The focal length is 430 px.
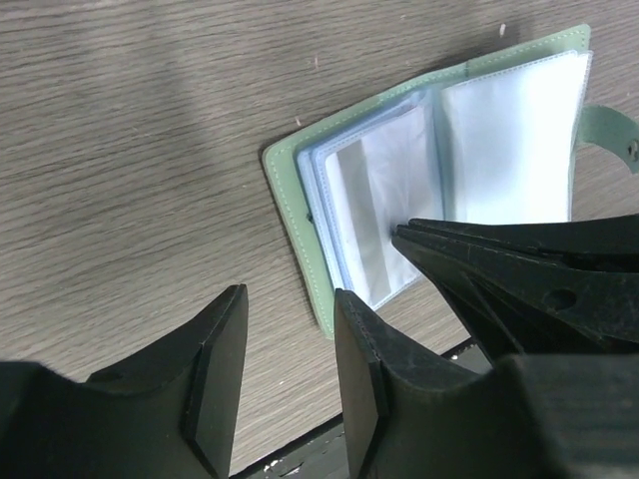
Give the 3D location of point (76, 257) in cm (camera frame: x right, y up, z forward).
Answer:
(-8.4, -0.6, 14.4)

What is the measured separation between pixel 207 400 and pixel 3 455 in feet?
0.172

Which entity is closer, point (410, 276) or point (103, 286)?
point (103, 286)

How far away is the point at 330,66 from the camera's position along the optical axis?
16.7 cm

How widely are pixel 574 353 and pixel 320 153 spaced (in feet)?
0.375

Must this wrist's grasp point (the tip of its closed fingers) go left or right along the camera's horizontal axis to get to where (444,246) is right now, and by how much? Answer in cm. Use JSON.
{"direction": "right", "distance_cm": 6.2}

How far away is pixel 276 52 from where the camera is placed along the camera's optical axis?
154 mm

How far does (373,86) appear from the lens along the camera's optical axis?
0.181 meters

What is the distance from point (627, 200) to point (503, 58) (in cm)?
21.6

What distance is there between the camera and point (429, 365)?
0.258 ft

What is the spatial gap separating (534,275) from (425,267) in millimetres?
53

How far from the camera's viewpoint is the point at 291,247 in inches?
7.50

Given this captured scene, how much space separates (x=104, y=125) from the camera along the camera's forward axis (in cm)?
13.3

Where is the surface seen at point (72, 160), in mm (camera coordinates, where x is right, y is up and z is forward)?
(-79, 25, 132)

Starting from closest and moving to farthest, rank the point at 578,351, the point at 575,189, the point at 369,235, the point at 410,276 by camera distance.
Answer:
the point at 578,351 < the point at 369,235 < the point at 410,276 < the point at 575,189

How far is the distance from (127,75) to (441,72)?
13.0 cm

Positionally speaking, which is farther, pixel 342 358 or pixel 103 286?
pixel 103 286

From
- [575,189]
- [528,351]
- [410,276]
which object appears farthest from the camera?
[575,189]

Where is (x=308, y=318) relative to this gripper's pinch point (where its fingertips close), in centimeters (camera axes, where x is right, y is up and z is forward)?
(0.5, -2.0, 6.4)

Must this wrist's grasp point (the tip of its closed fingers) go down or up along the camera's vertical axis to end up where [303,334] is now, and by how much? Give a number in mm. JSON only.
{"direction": "down", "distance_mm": 29}

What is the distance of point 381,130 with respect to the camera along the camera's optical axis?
0.179 metres

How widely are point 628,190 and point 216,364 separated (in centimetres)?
35.8

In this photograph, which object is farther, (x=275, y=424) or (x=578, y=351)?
(x=275, y=424)

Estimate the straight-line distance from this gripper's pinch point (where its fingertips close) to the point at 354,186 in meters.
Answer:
0.060

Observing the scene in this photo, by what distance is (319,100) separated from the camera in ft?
0.558

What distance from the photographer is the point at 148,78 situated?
135 millimetres

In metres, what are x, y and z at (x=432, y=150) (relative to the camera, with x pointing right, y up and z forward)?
(0.051, 0.041, 0.199)
